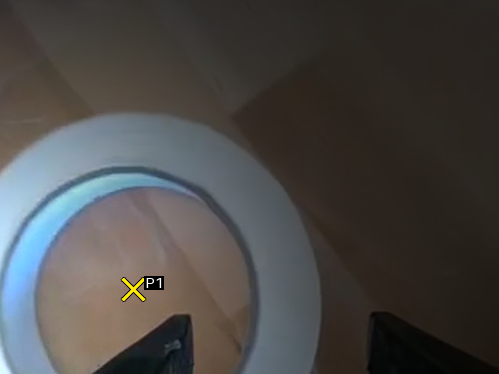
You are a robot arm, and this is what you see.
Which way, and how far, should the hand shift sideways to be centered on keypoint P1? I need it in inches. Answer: 1.9 in to the left
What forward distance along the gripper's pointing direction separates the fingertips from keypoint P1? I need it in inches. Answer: roughly 2.1 in
